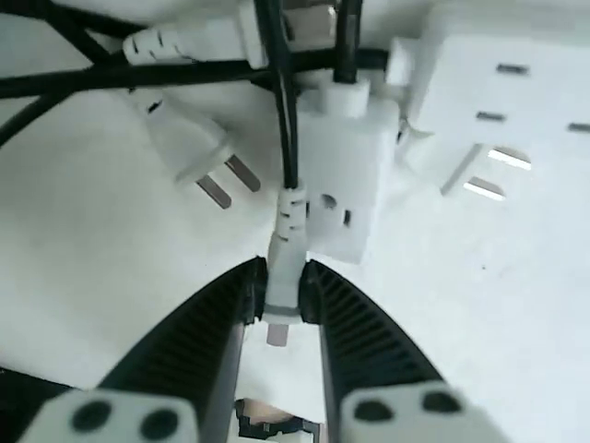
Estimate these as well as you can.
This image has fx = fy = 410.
The white socket block at (x=348, y=126) is approximately 24 millimeters in width.
